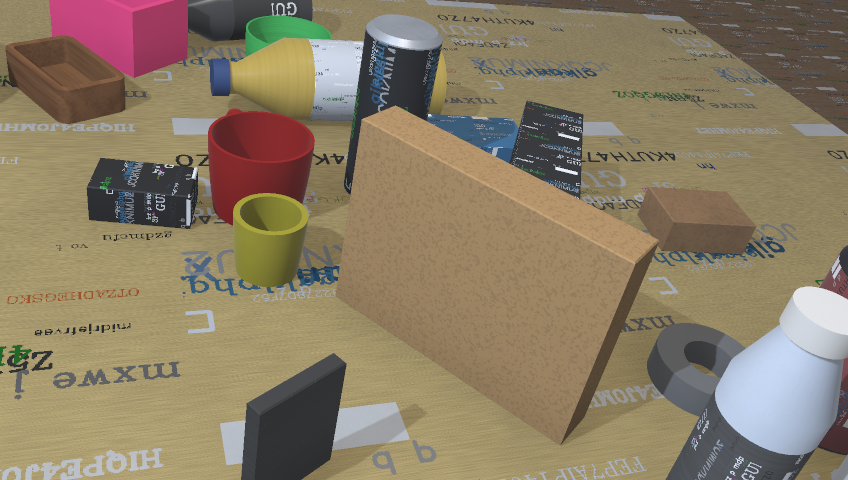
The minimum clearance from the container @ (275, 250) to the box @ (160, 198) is 0.04 meters.
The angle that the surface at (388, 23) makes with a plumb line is 90°.
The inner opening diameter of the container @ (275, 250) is 0.04 meters.
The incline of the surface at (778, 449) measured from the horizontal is 89°.
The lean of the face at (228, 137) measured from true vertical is 3°.
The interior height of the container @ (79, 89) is 0.02 meters.
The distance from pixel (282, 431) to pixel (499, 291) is 0.14 meters.
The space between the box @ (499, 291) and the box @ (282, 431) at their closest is 0.10 meters.
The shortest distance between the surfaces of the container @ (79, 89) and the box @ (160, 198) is 0.10 meters.
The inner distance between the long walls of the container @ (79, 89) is 0.05 meters.
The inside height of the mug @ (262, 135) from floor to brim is 0.05 meters.
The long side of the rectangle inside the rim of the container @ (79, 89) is 0.08 meters.
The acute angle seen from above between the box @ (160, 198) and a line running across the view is 5°.
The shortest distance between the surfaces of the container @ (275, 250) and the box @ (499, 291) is 0.03 meters.
